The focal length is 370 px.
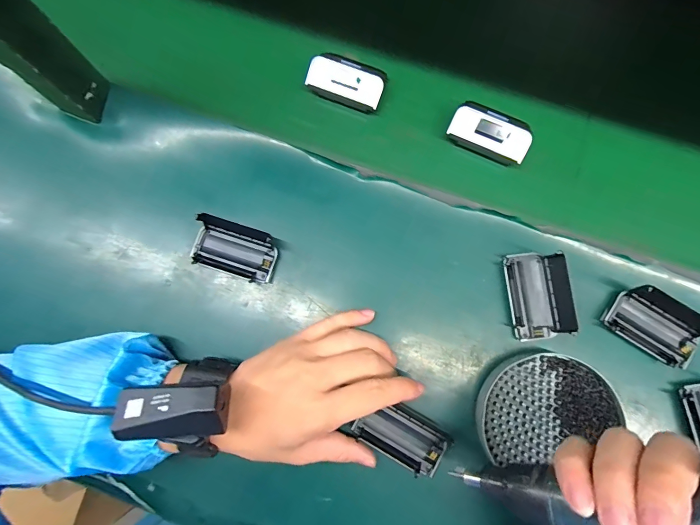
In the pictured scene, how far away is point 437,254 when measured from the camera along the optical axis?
358mm

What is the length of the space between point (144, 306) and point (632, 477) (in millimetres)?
384

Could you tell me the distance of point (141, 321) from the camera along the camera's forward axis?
1.176ft

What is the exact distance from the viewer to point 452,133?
36.0 cm

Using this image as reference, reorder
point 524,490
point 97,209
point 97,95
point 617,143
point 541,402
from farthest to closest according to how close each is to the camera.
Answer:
point 617,143, point 97,209, point 97,95, point 541,402, point 524,490

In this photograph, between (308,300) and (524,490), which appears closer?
(524,490)

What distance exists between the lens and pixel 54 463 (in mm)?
269

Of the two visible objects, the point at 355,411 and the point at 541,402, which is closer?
the point at 355,411

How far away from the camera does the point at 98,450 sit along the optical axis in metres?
0.261

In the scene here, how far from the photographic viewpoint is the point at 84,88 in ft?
1.114

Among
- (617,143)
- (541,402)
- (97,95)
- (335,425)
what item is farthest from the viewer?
(617,143)

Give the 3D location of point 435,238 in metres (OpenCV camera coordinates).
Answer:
(0.082, -0.023, 0.356)

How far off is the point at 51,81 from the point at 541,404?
491mm

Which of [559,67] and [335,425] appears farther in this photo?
[559,67]

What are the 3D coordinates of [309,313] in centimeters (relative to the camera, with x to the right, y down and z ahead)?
(-3.7, 4.7, 34.2)

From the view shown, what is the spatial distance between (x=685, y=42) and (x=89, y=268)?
0.953 metres

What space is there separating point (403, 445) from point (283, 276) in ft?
0.598

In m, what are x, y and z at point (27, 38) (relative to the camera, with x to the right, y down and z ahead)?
(-0.239, -0.166, 0.278)

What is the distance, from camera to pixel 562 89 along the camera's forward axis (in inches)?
30.58

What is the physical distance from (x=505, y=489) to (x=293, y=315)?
20.6 centimetres

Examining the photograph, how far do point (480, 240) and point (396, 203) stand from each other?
8.6 cm

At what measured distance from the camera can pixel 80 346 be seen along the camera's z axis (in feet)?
1.007

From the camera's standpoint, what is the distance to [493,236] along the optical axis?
0.345m
